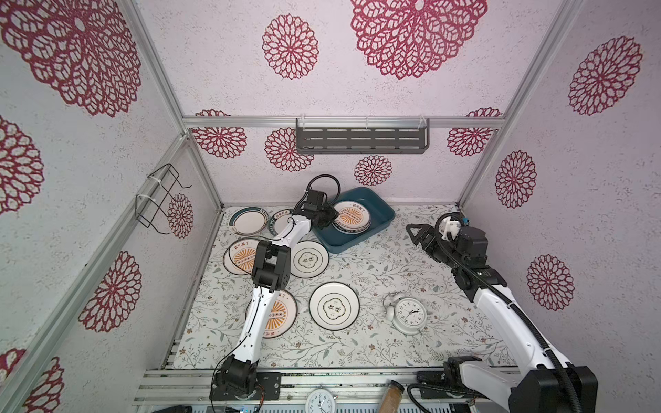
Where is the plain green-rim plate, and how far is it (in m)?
(246, 220), 1.178 m
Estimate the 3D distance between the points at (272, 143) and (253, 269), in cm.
56.9
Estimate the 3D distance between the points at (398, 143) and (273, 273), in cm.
65.4
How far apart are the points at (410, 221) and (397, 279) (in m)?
0.32
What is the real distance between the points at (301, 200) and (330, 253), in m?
0.26
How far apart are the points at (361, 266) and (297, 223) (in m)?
0.35
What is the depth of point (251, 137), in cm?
102.1
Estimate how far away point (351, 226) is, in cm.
110.3
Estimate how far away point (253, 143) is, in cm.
103.7
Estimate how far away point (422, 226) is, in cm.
71.6
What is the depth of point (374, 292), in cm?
95.3
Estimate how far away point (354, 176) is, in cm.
117.9
